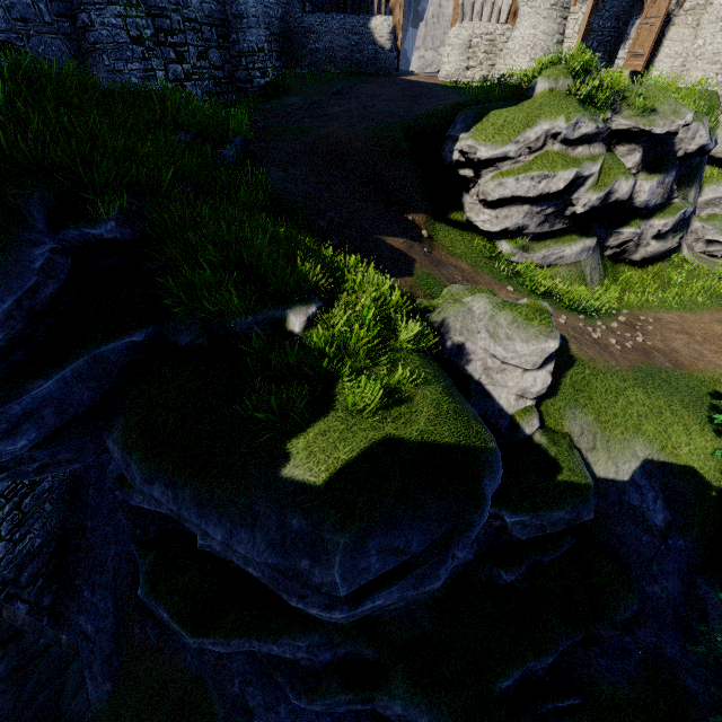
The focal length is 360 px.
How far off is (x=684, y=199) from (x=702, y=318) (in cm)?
842

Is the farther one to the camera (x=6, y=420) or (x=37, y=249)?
(x=37, y=249)

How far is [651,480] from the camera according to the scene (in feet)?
35.0

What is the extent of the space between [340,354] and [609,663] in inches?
421

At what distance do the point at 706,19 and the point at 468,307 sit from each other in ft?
82.6

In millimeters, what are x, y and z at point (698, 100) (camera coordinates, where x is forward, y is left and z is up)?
(18906, -17695, 13618)

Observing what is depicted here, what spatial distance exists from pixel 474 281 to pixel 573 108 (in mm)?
7222

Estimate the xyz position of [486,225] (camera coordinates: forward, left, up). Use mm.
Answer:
(15078, -5254, 5678)

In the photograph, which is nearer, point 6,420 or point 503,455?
point 6,420

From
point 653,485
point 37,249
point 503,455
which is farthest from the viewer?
point 653,485

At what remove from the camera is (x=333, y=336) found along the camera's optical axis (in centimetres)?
620

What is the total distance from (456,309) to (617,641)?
9685 millimetres

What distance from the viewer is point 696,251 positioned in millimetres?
22000

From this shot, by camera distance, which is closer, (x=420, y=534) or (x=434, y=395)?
(x=420, y=534)

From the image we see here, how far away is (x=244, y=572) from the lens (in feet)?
29.5

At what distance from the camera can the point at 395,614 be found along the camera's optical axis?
330 inches

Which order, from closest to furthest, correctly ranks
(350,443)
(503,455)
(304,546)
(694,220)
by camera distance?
(304,546)
(350,443)
(503,455)
(694,220)

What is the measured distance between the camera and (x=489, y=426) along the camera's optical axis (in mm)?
9203

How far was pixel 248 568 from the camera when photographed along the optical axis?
4992 millimetres

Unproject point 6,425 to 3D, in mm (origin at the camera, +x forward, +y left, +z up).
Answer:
(5387, 5294, -968)

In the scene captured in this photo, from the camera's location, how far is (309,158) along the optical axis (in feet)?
44.2

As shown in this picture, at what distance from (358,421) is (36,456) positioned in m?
5.72

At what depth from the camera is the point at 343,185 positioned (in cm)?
1310
